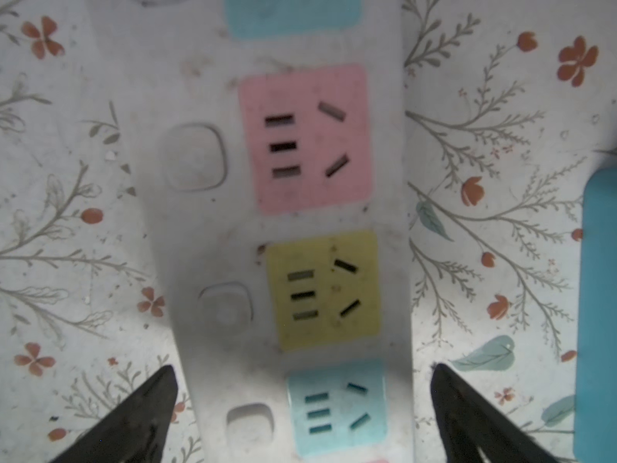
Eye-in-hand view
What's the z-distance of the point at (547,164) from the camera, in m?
approx. 0.114 meters
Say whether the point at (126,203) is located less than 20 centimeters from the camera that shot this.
yes
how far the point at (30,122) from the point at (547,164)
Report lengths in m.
approx. 0.202 meters
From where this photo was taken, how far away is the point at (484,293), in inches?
approx. 4.9 inches
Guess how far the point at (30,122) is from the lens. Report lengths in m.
approx. 0.088 meters
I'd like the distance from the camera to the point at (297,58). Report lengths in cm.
approx. 6.7 centimeters
